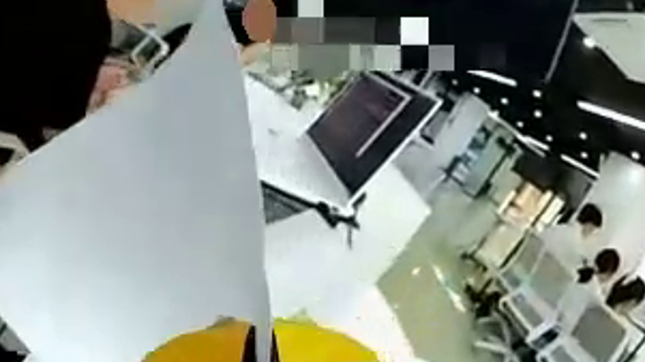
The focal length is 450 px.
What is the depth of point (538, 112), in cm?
490.4
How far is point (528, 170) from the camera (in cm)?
453.6
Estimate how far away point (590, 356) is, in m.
1.752
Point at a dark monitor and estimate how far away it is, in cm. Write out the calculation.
Pixel: (378, 112)
Edges: (328, 163), (406, 84)
Apparent span = sqrt((406 - 328)^2 + (163 - 84)^2) = 111 px
Physical span ≈ 21.4 cm
Distance from the camera = focal length * physical span / apparent span = 450 * 21.4 / 111 = 86.8 cm
